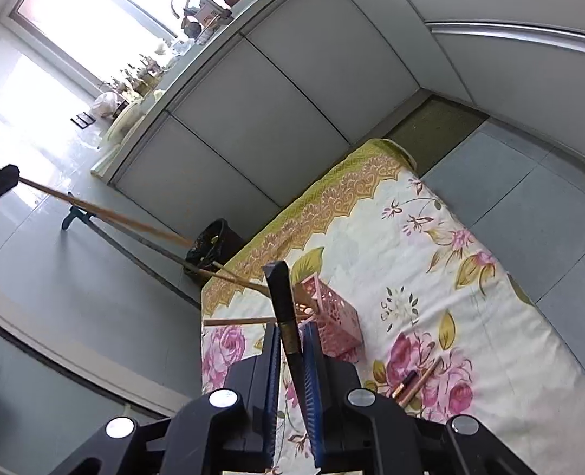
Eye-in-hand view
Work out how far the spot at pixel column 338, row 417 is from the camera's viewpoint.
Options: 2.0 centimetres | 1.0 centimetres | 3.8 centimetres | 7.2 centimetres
7.2 centimetres

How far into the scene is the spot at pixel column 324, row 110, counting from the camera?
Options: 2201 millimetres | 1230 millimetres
1230 millimetres

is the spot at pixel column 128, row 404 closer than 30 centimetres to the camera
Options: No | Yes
No

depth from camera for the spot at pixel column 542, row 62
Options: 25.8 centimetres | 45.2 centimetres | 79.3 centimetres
45.2 centimetres

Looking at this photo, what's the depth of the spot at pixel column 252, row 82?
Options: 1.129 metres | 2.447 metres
1.129 metres

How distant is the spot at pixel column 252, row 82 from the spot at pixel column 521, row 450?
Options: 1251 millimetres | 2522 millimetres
1251 millimetres

